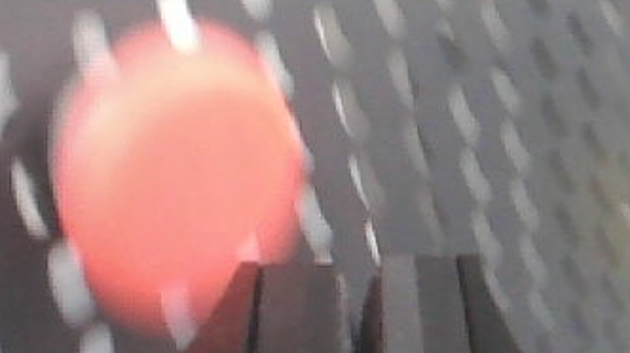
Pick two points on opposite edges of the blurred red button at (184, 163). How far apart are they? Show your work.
Physical size: about 4.1 cm
Edge pixels: (75, 253), (279, 86)
Apparent size = sqrt((279 - 75)^2 + (253 - 86)^2) = 264 px
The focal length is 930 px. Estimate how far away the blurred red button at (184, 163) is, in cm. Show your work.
Depth = focal length * physical size / apparent size = 930 * 4.1 / 264 = 14.4 cm
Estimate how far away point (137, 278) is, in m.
0.137
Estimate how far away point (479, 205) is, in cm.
22.0
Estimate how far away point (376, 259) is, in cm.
19.9
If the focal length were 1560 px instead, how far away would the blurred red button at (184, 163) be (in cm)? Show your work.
Depth = focal length * physical size / apparent size = 1560 * 4.1 / 264 = 24.2 cm
